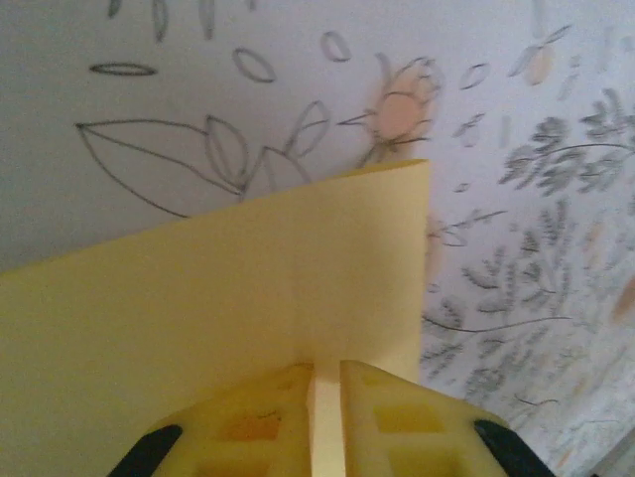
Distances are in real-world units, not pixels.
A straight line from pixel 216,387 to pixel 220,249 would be 1.2 inches long.
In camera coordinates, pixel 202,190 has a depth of 2.5 inches.
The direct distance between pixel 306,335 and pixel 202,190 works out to 1.6 inches.
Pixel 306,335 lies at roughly 3.4 inches from the camera.
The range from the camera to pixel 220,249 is 2.7 inches.
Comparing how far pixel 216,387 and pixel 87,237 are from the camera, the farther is pixel 216,387.
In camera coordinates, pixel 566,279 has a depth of 6.6 inches.
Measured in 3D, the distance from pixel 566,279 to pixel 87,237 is 7.1 inches.
